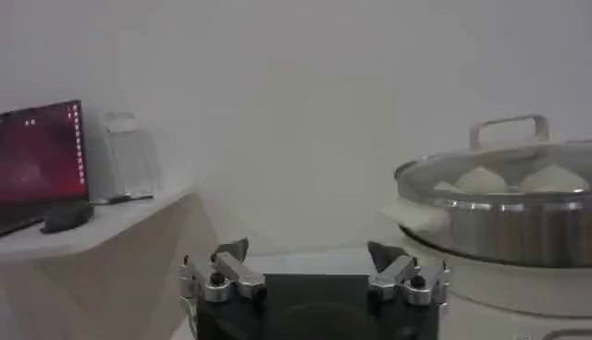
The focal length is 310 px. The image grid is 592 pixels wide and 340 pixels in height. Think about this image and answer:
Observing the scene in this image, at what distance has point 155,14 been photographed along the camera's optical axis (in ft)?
2.345

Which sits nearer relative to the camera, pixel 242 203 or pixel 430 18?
pixel 430 18

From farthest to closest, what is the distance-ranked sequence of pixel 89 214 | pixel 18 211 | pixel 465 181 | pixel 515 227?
pixel 18 211
pixel 89 214
pixel 465 181
pixel 515 227

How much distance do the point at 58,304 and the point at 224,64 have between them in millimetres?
896

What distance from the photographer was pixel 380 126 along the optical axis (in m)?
0.699

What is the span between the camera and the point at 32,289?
3.065 feet

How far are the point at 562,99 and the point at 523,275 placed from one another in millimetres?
519

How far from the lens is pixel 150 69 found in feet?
2.427

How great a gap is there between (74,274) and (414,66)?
108.3cm

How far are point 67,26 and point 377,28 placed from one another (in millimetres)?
743

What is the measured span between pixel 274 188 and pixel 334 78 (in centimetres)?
29.9

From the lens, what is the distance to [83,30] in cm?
74.1

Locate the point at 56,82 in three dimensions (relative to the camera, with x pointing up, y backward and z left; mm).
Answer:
(224, -772, 605)

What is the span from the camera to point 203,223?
800 millimetres

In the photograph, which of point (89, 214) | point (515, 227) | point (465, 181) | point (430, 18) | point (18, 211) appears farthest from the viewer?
point (18, 211)

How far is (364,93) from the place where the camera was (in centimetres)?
69.0

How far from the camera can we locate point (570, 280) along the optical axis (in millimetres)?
289

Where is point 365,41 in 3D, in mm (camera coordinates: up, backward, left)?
(284, -668, -158)

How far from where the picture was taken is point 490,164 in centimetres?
51.5

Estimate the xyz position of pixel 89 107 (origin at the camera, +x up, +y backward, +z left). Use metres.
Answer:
(0.161, -0.774, 0.523)

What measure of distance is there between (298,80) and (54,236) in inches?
21.76

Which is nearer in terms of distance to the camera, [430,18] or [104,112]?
[430,18]

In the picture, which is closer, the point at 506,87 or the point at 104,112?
the point at 506,87
